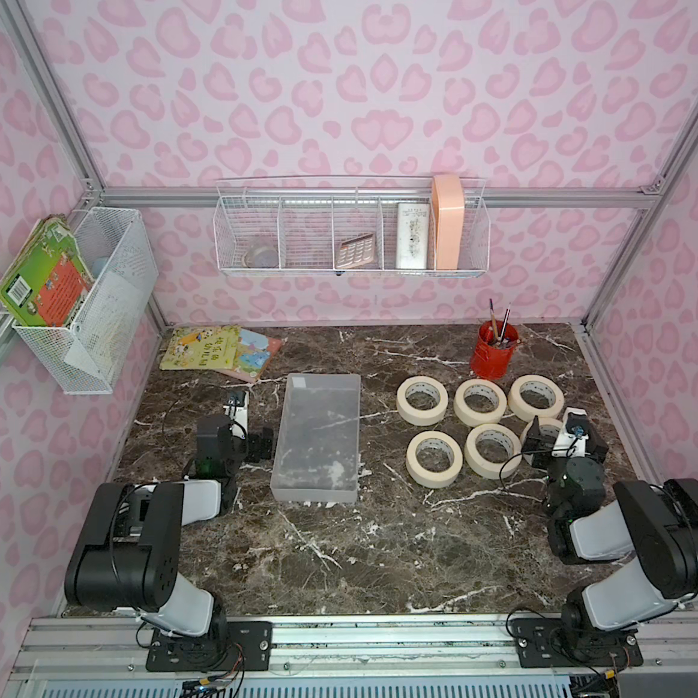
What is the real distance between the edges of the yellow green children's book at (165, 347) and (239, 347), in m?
0.20
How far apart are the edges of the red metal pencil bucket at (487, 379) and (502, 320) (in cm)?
15.3
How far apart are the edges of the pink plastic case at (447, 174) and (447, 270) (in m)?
0.18
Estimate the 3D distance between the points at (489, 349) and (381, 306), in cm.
32.8
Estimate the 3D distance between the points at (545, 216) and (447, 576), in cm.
80.4
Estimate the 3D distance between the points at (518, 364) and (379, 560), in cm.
60.1
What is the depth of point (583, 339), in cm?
122.4
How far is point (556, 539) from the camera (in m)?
0.71
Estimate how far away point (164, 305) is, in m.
1.22
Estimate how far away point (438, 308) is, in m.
1.25
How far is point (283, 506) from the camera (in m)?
0.91
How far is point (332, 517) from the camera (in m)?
0.90
